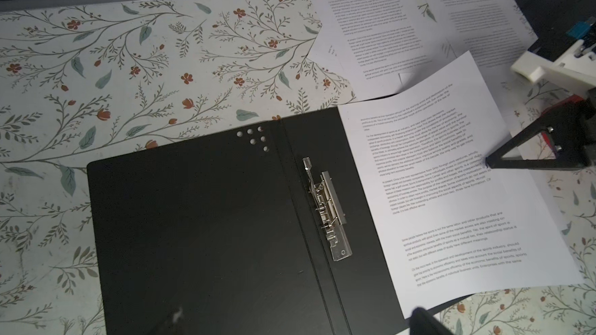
Prompt: If a robot told to pick up whichever of the printed page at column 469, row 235 or the metal clip is on the left grabbed the wrong one, which did it grab?
Response: the printed page

Prompt: If the image were spun half a turn in its own plane, would the printed page lie to the right or left of the metal clip?
Response: left

